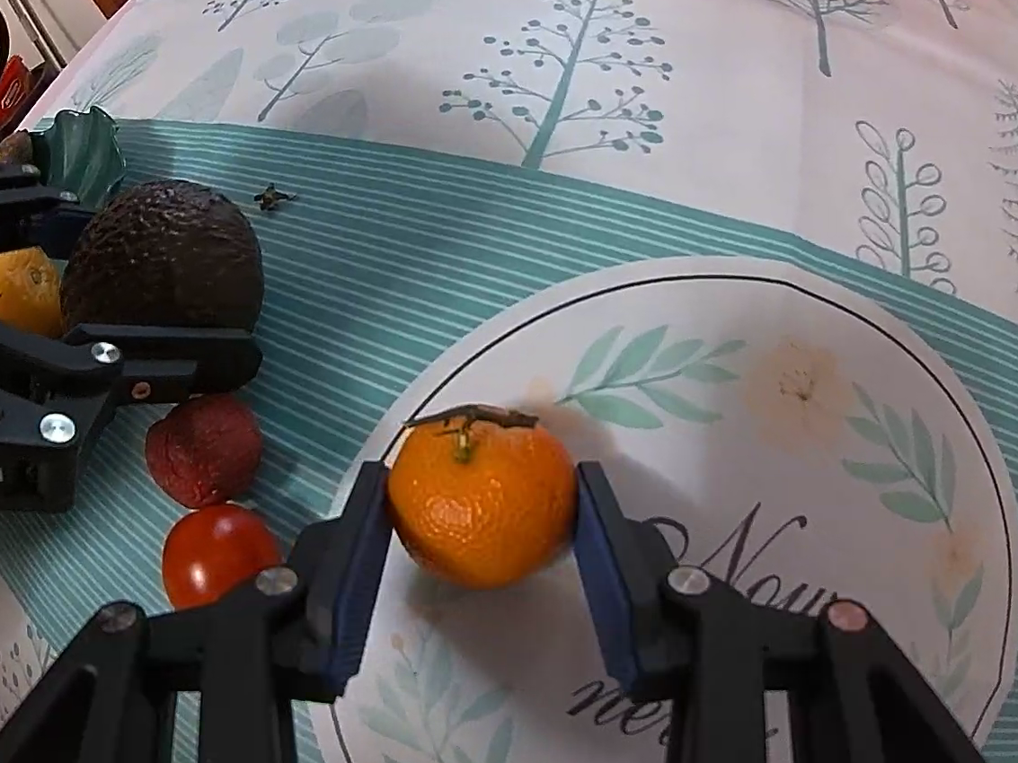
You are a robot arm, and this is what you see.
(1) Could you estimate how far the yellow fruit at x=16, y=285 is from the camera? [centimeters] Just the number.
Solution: 15.3
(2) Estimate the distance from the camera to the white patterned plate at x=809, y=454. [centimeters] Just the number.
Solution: 11.9
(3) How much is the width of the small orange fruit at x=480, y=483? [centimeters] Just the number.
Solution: 3.8
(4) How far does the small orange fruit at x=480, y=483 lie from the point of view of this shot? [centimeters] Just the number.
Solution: 10.0
